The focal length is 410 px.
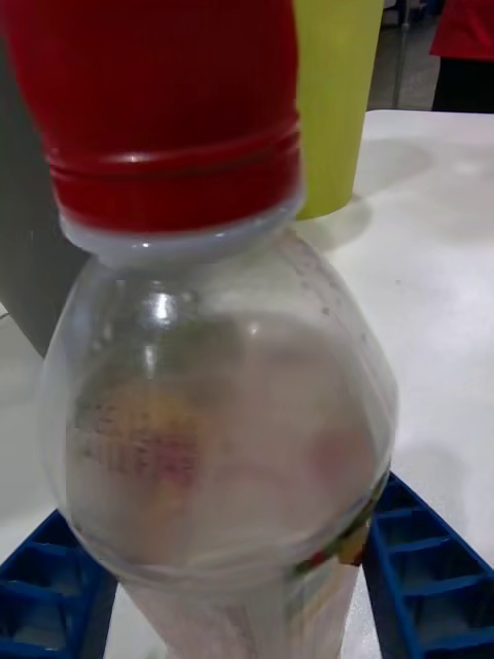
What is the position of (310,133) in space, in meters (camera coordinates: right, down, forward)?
(0.065, -0.200, 0.407)

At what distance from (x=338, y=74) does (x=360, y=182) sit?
187mm

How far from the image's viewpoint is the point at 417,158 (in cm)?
59.7

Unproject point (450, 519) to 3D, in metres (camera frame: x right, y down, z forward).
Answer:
(0.101, 0.093, 0.198)

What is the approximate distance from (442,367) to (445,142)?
51.7 cm

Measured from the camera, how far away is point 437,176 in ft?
1.752

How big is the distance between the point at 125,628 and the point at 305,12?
0.445 m

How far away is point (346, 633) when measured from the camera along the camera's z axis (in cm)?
16.7

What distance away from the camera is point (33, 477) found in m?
0.242

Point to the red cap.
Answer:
(166, 103)

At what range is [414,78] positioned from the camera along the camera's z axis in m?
2.457

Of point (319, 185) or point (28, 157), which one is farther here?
point (319, 185)

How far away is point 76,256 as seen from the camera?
0.778 feet

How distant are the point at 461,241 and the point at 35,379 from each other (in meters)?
0.407

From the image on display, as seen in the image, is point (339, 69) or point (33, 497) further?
point (339, 69)

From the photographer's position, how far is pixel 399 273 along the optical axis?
1.207 ft

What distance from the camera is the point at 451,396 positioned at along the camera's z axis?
10.02 inches

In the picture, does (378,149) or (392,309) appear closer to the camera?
(392,309)
